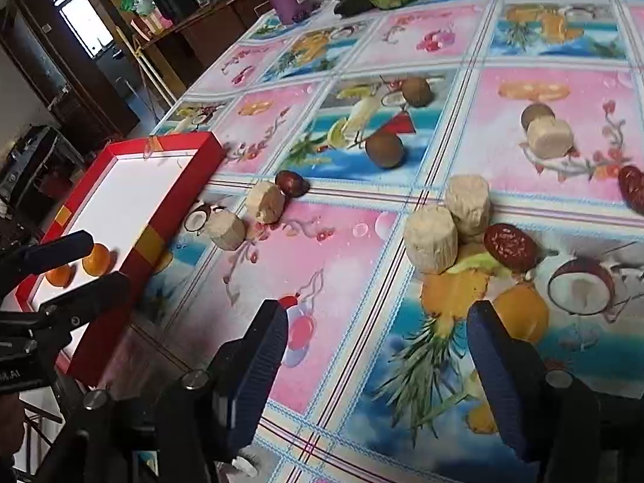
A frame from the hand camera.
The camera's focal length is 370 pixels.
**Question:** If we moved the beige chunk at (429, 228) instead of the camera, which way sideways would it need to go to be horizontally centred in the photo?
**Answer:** Left.

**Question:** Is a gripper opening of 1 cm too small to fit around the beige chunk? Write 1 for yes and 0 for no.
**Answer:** 1

